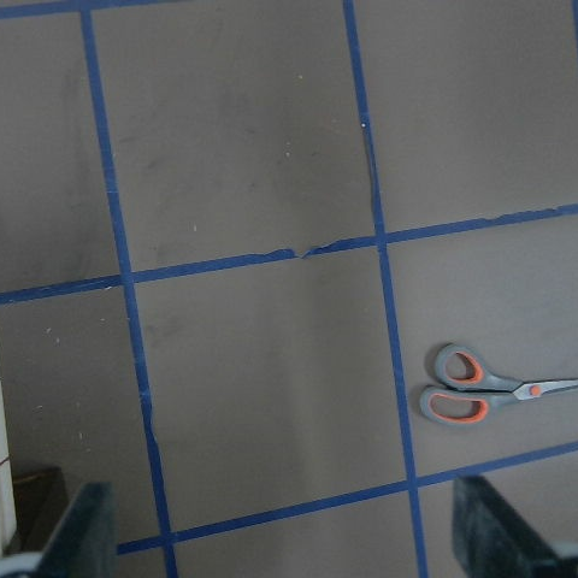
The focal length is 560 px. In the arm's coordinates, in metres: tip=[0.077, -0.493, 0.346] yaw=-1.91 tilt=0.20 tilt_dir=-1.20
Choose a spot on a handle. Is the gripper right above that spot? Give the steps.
Handle: pixel (484, 402)
Spot straight below the gripper: (196, 366)
Error right in the picture ≈ 0.277 m
Error up in the picture ≈ -0.046 m
Picture right, in the arm's axes = (cos(yaw), sin(yaw)) = (cos(-1.91), sin(-1.91)) = (-0.333, -0.943)
Picture up, in the arm's axes = (-sin(yaw), cos(yaw)) = (0.943, -0.333)
Move = error right × picture right + error up × picture up = 0.277 × (-0.333, -0.943) + (-0.046) × (0.943, -0.333) = (-0.136, -0.246) m
New position = tip + move = (0.077, -0.493) + (-0.136, -0.246) = (-0.059, -0.739) m
Length of the move = √((-0.136)² + (-0.246)²) = 0.281 m
Lined up (within 0.02 m)? 0.281 ≥ 0.02, so no
